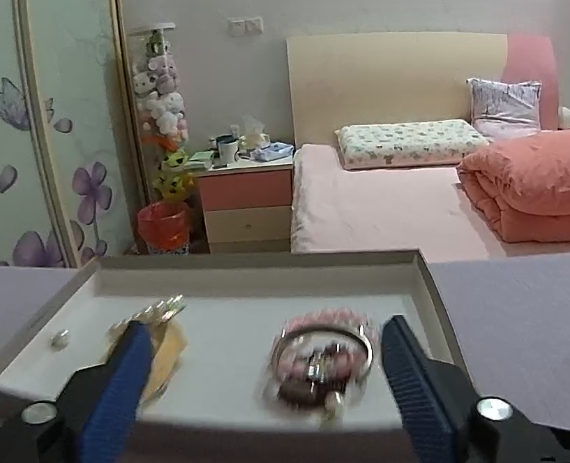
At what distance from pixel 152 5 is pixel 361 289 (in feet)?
7.02

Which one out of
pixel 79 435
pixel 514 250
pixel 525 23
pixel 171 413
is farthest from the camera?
pixel 525 23

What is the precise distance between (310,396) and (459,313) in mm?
156

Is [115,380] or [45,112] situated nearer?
[115,380]

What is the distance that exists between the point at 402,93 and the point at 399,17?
0.40 metres

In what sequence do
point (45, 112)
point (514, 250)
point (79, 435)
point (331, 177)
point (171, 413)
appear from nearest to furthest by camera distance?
point (79, 435), point (171, 413), point (514, 250), point (45, 112), point (331, 177)

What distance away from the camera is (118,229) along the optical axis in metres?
2.01

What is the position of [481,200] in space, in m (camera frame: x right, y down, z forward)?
(0.635, -0.097, 1.293)

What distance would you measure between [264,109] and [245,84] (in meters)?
0.17

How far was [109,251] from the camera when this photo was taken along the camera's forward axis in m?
1.90

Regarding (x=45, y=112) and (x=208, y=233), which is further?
(x=208, y=233)

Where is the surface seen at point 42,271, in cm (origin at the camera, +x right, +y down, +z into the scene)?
(-29.8, 5.2, 47.2)

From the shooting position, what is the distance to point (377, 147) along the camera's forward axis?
5.705 ft

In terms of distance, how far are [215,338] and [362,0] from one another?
2.05 metres

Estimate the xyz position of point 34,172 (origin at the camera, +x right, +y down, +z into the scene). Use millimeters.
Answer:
(-912, -208, 1374)

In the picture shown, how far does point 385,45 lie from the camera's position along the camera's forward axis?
1.95 m

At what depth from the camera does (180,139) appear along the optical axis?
2070mm

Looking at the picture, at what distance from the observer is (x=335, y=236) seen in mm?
1224

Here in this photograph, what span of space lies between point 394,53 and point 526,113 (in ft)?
2.43

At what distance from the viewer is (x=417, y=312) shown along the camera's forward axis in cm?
34.5

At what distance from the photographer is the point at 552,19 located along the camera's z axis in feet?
6.03

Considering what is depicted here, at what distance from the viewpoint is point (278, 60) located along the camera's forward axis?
205.2cm
